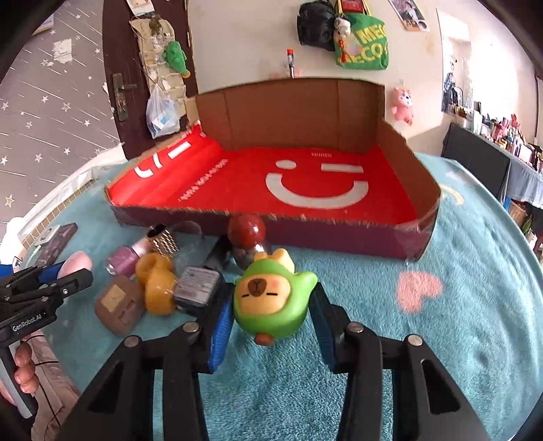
The distance from the camera to the spot at pixel (193, 229) is 19 centimetres.
Looking through the camera, the spot at pixel (303, 410) is about 8 centimetres away.
The camera sees the spot at pixel (254, 413) at a depth of 9 centimetres.
Measured from the camera, the spot at pixel (437, 131) is 99 centimetres away.
Between the spot at pixel (206, 104) and the spot at pixel (118, 162), the one more in the foreground is the spot at pixel (206, 104).
The range from the camera to the spot at pixel (366, 174) is 27 centimetres.
The direct distance between the spot at pixel (254, 413) and the spot at pixel (303, 410) works out to 3 centimetres.
